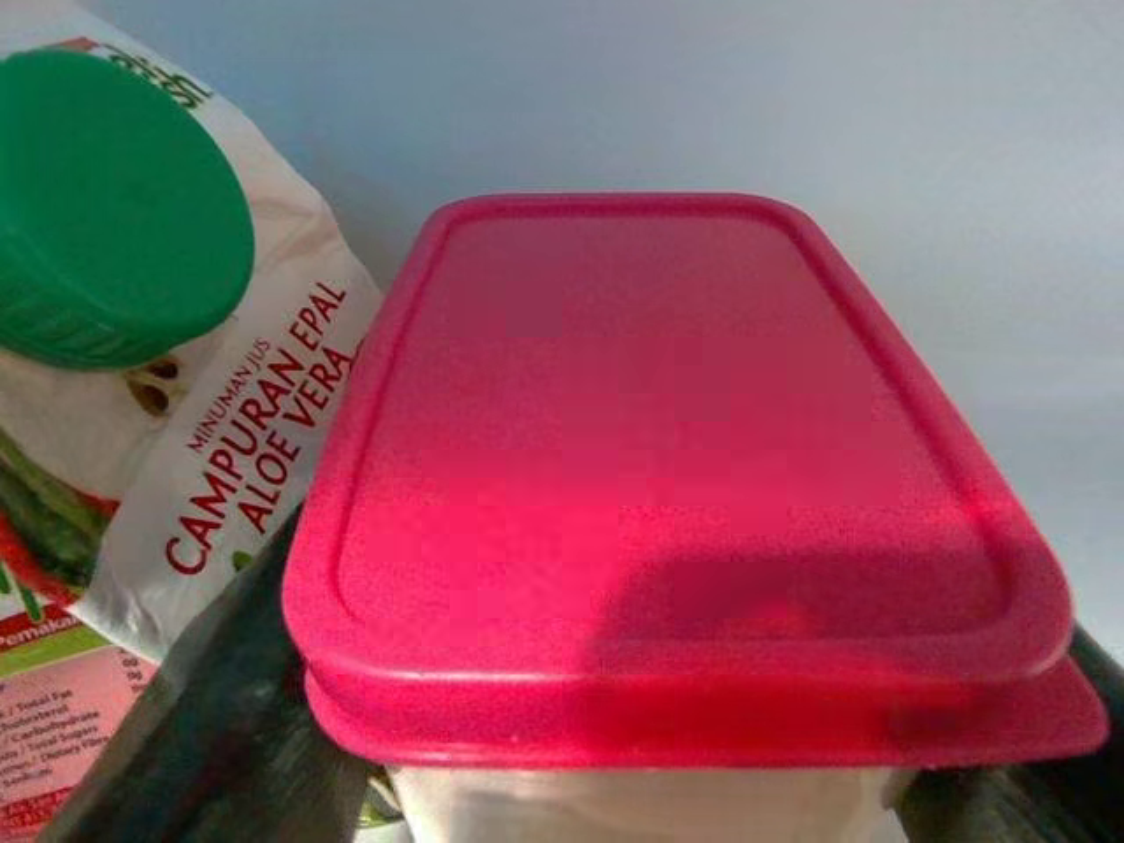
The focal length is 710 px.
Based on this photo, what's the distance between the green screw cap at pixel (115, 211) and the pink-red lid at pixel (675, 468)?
Looks like 6.0 centimetres.
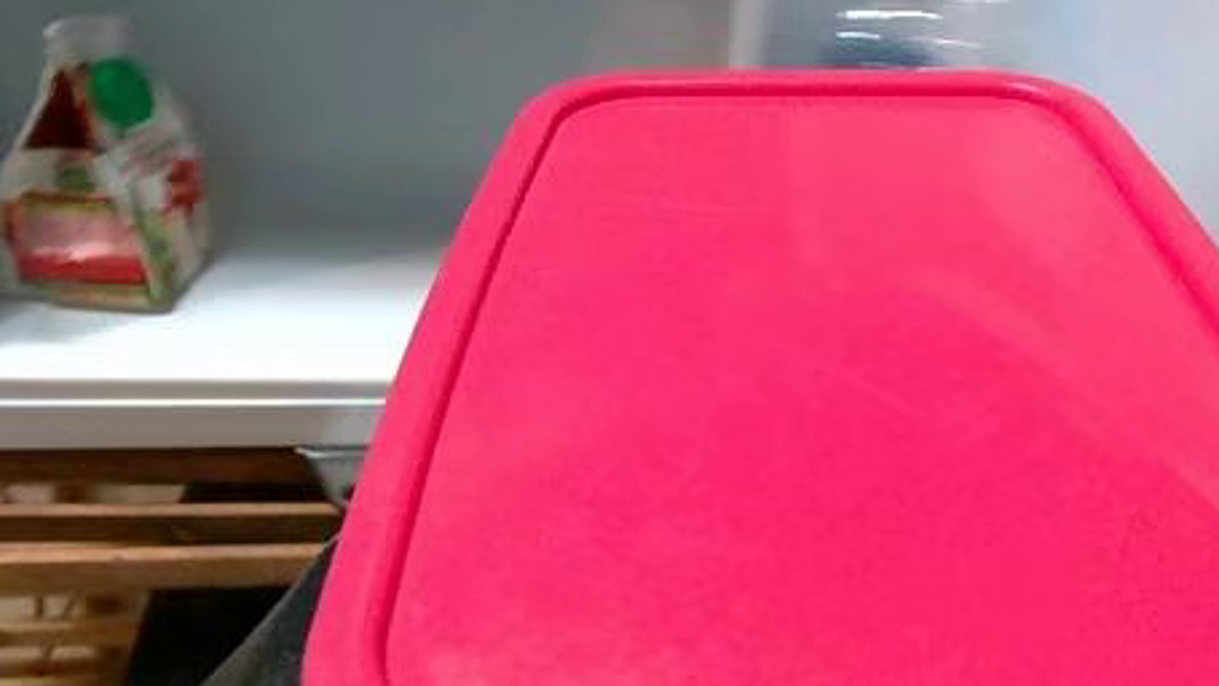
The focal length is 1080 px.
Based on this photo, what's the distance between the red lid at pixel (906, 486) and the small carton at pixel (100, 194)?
Looks like 49.5 centimetres.
